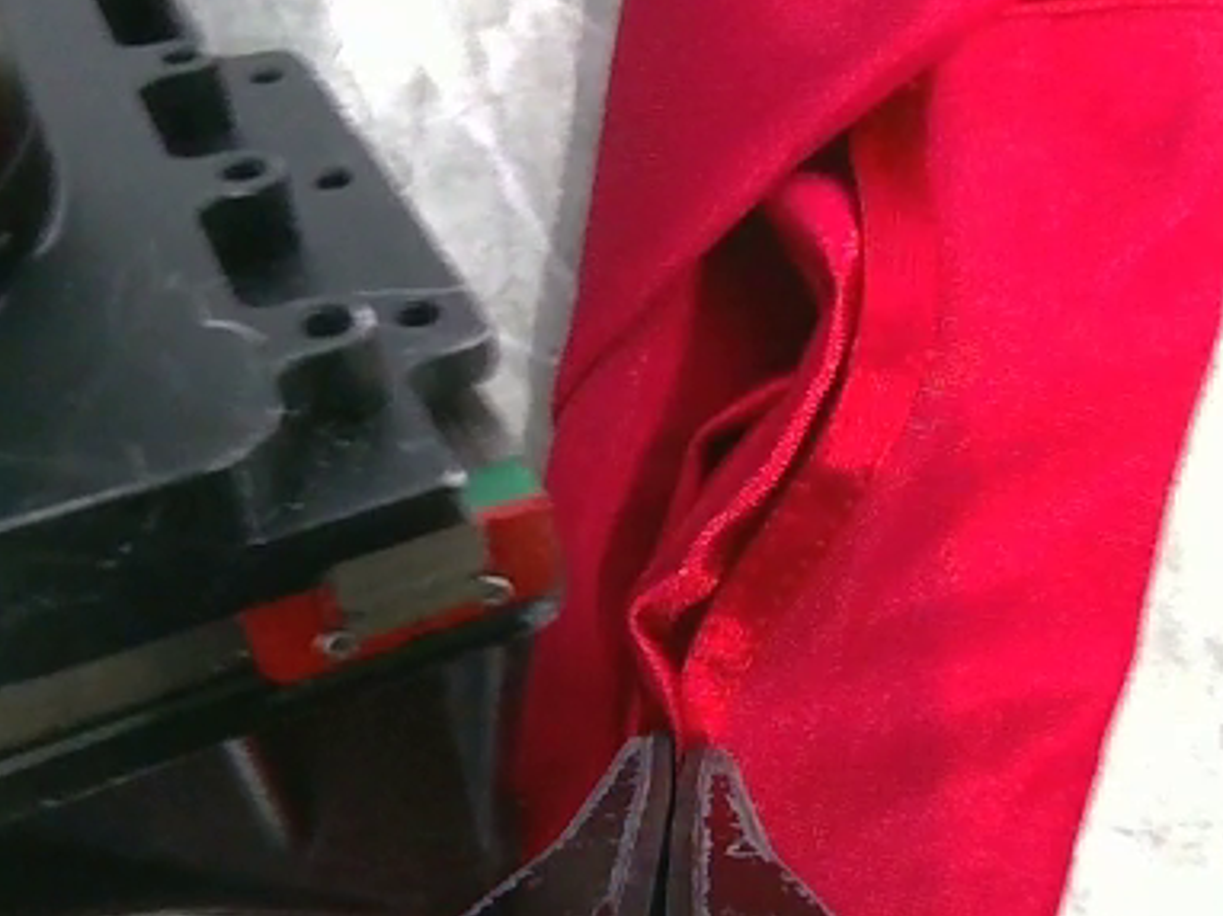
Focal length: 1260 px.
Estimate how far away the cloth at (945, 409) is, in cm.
15.2
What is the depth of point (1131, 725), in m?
0.184
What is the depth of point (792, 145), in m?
0.137
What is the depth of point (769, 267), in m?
0.143
